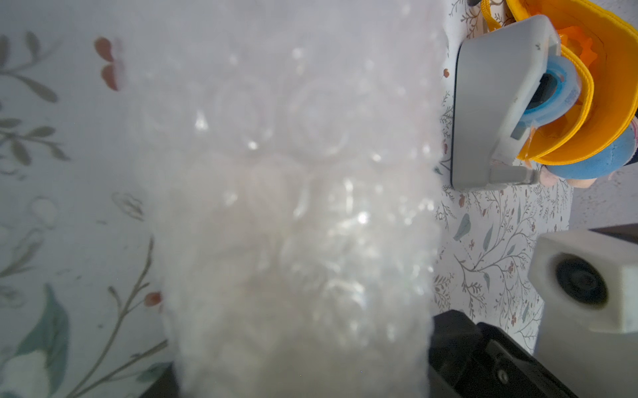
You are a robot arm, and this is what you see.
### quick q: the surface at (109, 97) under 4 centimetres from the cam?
Nope

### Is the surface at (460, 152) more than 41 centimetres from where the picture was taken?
Nope

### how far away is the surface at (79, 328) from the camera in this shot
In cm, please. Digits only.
7.4

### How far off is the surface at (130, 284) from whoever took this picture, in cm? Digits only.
8.1

